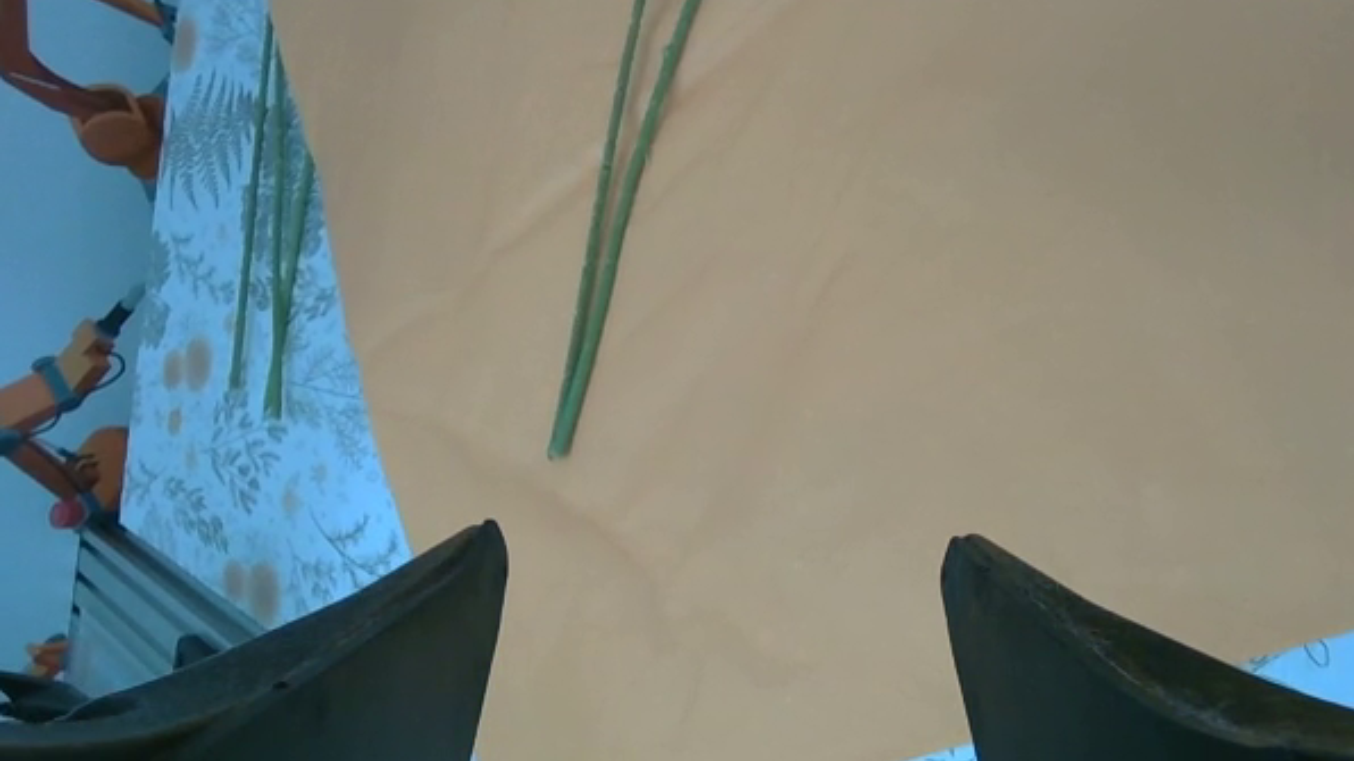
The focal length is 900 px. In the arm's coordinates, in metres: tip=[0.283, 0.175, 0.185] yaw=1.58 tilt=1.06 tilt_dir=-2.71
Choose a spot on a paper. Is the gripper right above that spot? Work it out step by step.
Paper: pixel (1041, 228)
Where the gripper would land: (1042, 519)
Error right in the picture ~ 0.002 m
Error up in the picture ~ 0.094 m
Picture right, in the arm's axes = (cos(yaw), sin(yaw)) = (cos(1.58), sin(1.58)) = (-0.009, 1.000)
Picture up, in the arm's axes = (-sin(yaw), cos(yaw)) = (-1.000, -0.009)
Move = error right * picture right + error up * picture up = 0.002 * (-0.009, 1.000) + 0.094 * (-1.000, -0.009) = (-0.094, 0.001) m
Goal = tip + move = (0.283, 0.175) + (-0.094, 0.001) = (0.189, 0.176) m
Length of the move = sqrt((-0.094)**2 + 0.001**2) = 0.094 m
Lined up (within 0.02 m)? 0.094 >= 0.02, so no
